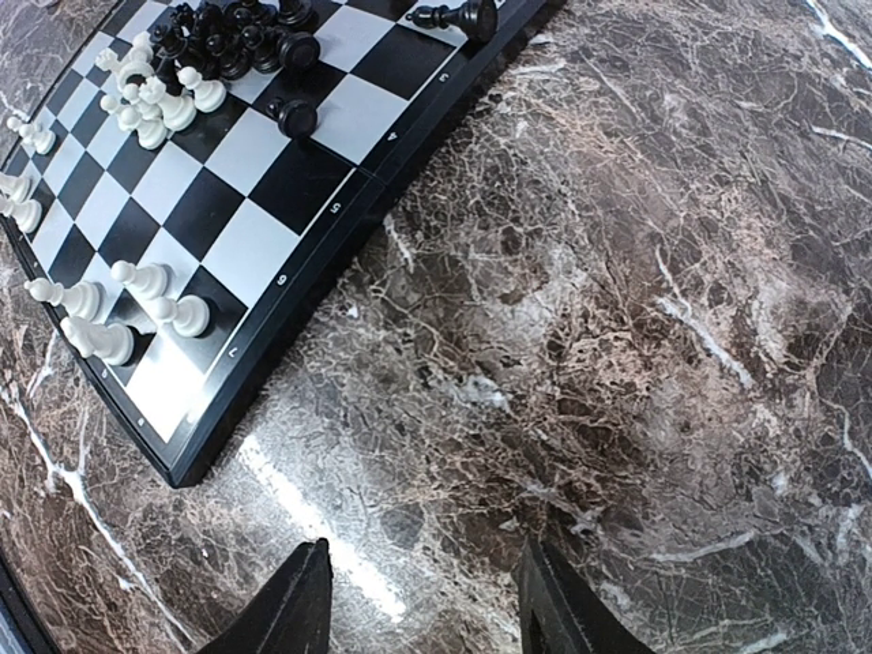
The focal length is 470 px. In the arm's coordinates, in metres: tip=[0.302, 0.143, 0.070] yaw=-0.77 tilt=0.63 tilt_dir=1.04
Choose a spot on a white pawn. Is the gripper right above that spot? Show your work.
White pawn: pixel (210, 94)
Where the gripper would land: (456, 507)
Gap right in the image ≈ -0.101 m
Gap up in the image ≈ 0.166 m
Image right, in the arm's axes = (cos(yaw), sin(yaw)) = (cos(-0.77), sin(-0.77)) = (0.718, -0.696)
Image up, in the arm's axes = (-sin(yaw), cos(yaw)) = (0.696, 0.718)
Move = gap right * image right + gap up * image up = -0.101 * (0.718, -0.696) + 0.166 * (0.696, 0.718) = (0.043, 0.189) m
Target = tip + move = (0.302, 0.143) + (0.043, 0.189) = (0.345, 0.332) m
Length of the move = sqrt(0.043^2 + 0.189^2) = 0.194 m
Lined up (within 0.02 m)? 0.194 >= 0.02, so no
